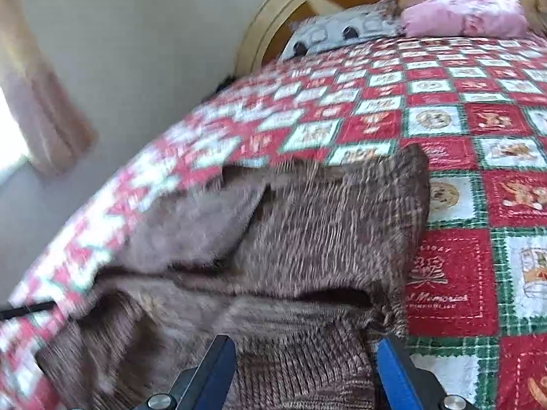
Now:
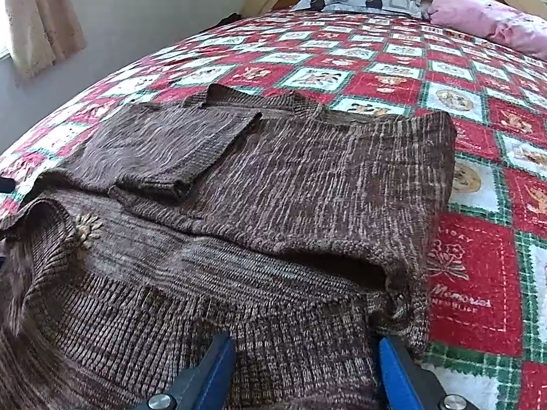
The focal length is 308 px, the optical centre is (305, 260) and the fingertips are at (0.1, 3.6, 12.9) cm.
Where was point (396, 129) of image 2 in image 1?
[378, 171]
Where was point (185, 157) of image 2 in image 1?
[218, 235]
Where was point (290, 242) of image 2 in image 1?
[304, 286]
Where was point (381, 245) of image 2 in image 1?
[364, 274]
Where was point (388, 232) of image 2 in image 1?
[373, 263]
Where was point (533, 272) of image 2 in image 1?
[508, 261]
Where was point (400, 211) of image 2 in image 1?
[383, 244]
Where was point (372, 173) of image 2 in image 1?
[361, 217]
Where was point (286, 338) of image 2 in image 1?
[307, 355]
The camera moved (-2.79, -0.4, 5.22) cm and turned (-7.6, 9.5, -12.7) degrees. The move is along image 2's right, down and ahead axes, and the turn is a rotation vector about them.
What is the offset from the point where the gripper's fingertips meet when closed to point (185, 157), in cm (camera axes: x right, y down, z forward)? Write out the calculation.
Match in image 1: (218, 235)
Lens distortion: too large to triangulate
Estimated depth ≈ 23.0 cm
Right of the camera ≈ -9.9 cm
Down from the camera ≈ -8.5 cm
From the fingertips = (right, down, depth) − fingertips = (-9.9, -8.5, 23.0) − (0.1, 3.6, 12.9) = (-10.0, -12.1, 10.1) cm
Between the fingers? no
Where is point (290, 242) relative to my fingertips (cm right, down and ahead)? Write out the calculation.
Match in image 1: (304, 286)
Lens distortion: small
With the camera's turn undone = (304, 286) rotated by (7.6, -9.5, 12.7) degrees = (252, 239)
Disparity in x = 252 − 290 = -38 px
Pixels from centre = 252 − 305 = -53 px
Depth = (focal length × move right − pixels from centre × move ahead) ÷ disparity = (308 × (-2.79) − (-53) × 5.22) ÷ (-38) = (-859.32 − (-276.66)) ÷ (-38) = -582.66 ÷ (-38) = 15.3 cm
Right of the camera = (x − centre x) × depth ÷ focal length = (290 − 305) × 15.3 ÷ 308 = -0.7 cm
Down from the camera = (y − centre y) × depth ÷ focal length = (242 − 260) × 15.3 ÷ 308 = -0.9 cm
From the fingertips = (right, down, depth) − fingertips = (-0.7, -0.9, 15.3) − (0.1, 3.6, 12.9) = (-0.8, -4.5, 2.4) cm
Between the fingers? no
